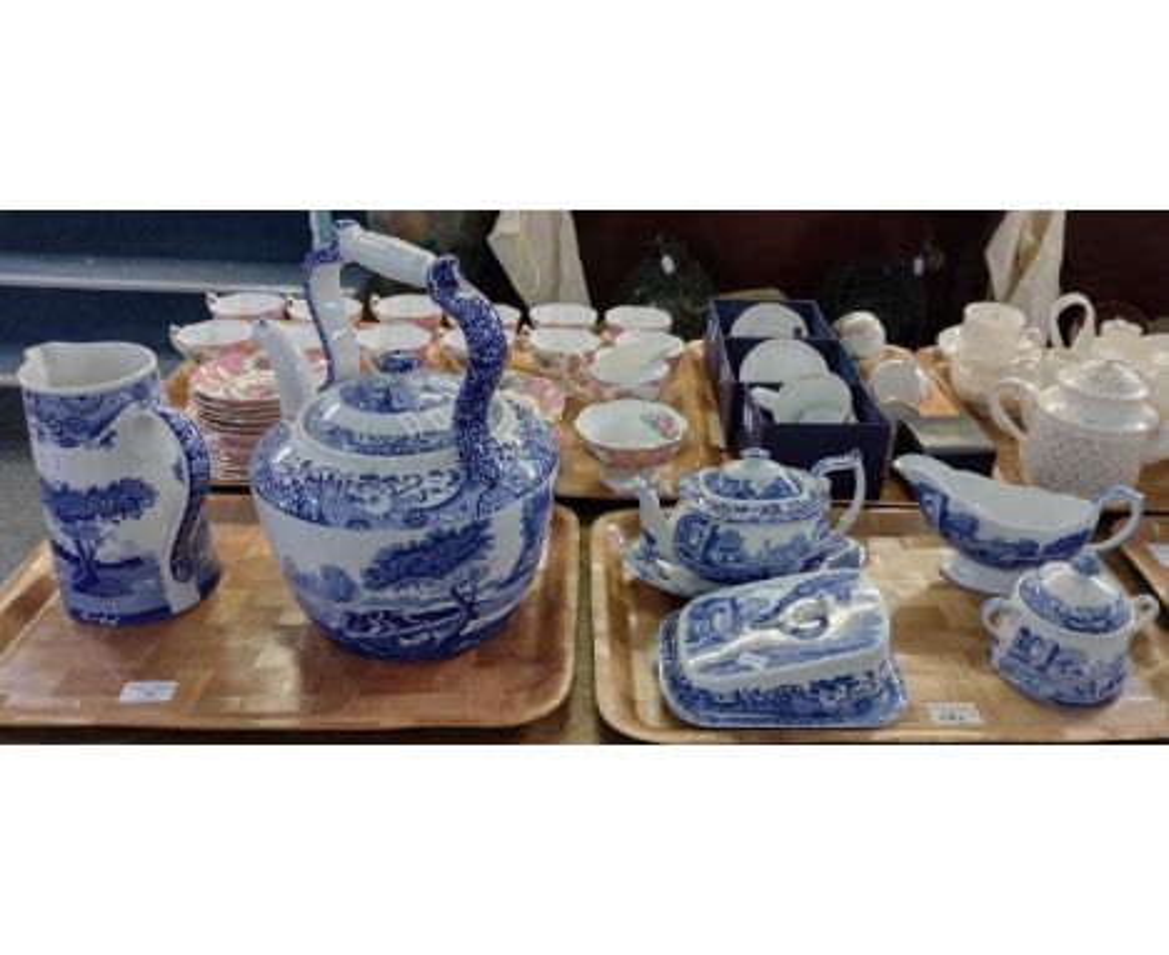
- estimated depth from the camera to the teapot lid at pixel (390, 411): 1.191 m
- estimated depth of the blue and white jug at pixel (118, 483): 1.231 m
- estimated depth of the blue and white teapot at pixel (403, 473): 1.169 m
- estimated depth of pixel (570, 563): 1.388 m
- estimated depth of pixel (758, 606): 1.248 m
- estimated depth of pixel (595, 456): 1.505 m
